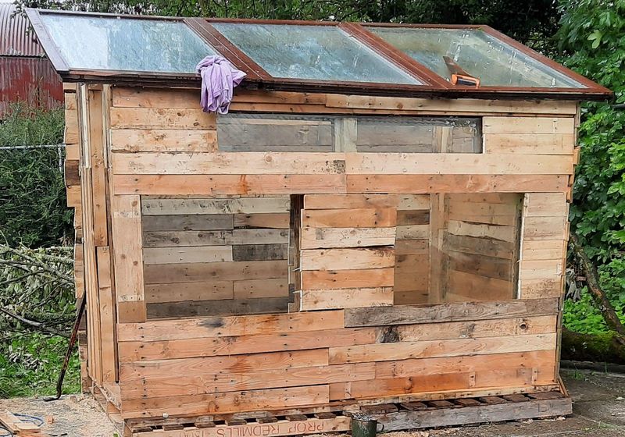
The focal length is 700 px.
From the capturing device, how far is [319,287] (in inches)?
206

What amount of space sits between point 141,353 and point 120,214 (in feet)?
3.20

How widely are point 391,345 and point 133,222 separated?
219cm

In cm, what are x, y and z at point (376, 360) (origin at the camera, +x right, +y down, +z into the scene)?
(49, 110, 541)

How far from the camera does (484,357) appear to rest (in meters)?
5.70

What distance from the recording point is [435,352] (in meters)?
5.57

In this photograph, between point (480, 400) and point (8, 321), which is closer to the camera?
point (480, 400)

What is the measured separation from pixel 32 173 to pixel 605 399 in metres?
10.0

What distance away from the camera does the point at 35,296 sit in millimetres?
8633

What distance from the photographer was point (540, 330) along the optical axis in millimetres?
5844

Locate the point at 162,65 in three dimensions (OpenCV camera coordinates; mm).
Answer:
(-1033, -1054, 4789)

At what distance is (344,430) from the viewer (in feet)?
17.4

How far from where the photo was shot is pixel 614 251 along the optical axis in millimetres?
8844

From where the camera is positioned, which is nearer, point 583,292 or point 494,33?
point 494,33

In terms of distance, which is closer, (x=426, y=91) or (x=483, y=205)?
(x=426, y=91)

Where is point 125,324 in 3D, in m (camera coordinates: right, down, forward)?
(-1.29, 0.73, 4.80)

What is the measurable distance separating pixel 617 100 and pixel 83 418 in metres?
6.82

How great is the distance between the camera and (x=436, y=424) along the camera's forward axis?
5488mm

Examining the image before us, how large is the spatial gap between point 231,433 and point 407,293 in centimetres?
350

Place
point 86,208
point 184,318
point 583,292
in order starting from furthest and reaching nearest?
point 583,292, point 86,208, point 184,318

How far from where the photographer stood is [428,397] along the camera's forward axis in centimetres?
557

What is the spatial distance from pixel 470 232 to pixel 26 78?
46.8ft

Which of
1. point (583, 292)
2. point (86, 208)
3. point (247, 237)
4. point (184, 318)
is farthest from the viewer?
point (583, 292)
